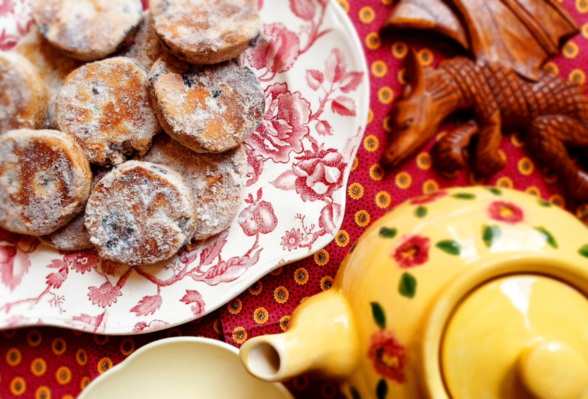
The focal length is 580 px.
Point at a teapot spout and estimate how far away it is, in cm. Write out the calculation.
Position in the image: (307, 343)
Edges: (246, 369), (353, 322)
Span in the image = √((353 − 246)² + (369 − 322)²) = 117 px
True span ≈ 5.0 cm
Depth = focal length × true span / span in the image = 580 × 5.0 / 117 = 24.8 cm
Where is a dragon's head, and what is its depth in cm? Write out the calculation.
Position in the image: (416, 111)
Edges: (392, 168), (431, 68)
Span in the image = √((431 − 392)² + (168 − 68)²) = 107 px
True span ≈ 6.7 cm
Depth = focal length × true span / span in the image = 580 × 6.7 / 107 = 36.3 cm
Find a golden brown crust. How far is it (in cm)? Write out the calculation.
Position in the image: (205, 103)
Edges: (150, 84), (261, 119)
Span in the image = √((261 − 150)² + (119 − 84)²) = 116 px
True span ≈ 6.5 cm
Depth = focal length × true span / span in the image = 580 × 6.5 / 116 = 32.5 cm
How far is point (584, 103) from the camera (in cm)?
36.6
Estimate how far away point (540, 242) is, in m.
0.243
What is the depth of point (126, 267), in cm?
33.4
